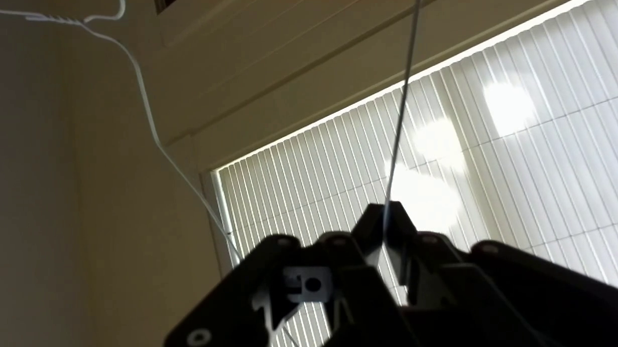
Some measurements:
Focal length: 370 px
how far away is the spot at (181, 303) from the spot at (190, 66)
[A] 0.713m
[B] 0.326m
A
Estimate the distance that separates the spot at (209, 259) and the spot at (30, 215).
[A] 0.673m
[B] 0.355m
A
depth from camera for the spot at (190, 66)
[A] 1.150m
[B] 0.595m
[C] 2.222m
A
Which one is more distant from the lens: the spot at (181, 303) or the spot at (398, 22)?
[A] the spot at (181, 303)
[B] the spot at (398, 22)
A
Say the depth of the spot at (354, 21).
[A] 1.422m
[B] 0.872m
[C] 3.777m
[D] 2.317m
B
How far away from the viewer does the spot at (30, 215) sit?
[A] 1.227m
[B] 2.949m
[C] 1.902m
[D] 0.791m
A
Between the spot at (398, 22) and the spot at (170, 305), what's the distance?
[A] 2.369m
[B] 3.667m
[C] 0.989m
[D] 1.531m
C
